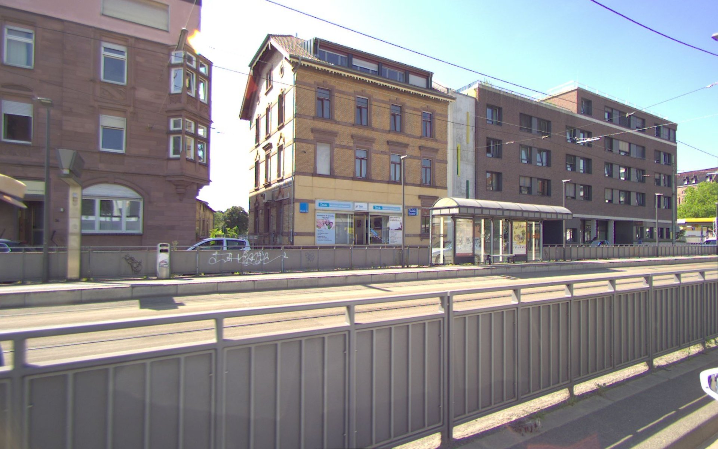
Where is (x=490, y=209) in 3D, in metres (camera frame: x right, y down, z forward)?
(5.78, -0.75, 16.52)

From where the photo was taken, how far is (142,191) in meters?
19.5

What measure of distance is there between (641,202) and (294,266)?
52.0 metres

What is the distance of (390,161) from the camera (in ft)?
93.9

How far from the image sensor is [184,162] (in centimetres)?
2008

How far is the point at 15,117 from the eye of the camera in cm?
2077

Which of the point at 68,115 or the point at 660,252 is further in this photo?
the point at 660,252

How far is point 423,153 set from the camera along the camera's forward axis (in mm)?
29543

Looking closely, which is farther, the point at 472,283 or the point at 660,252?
the point at 660,252

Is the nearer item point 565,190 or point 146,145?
point 146,145

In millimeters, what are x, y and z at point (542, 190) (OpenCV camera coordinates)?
(18598, -3611, 37934)

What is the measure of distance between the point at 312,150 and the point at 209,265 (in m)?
14.0

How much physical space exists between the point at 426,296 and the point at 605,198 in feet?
146

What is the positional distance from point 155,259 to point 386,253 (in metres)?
8.67

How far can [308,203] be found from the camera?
24.4 metres

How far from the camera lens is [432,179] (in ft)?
98.2

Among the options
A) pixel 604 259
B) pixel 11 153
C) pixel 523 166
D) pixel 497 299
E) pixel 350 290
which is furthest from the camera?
pixel 523 166

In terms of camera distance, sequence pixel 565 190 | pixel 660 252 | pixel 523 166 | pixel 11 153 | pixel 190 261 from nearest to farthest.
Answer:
pixel 190 261 < pixel 11 153 < pixel 660 252 < pixel 523 166 < pixel 565 190

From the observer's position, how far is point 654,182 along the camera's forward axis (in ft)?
163

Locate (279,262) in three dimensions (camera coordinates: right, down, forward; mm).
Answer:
(-2977, 1227, 13357)

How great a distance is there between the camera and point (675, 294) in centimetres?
434

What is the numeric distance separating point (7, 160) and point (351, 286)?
17.5 meters

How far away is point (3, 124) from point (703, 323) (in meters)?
25.3
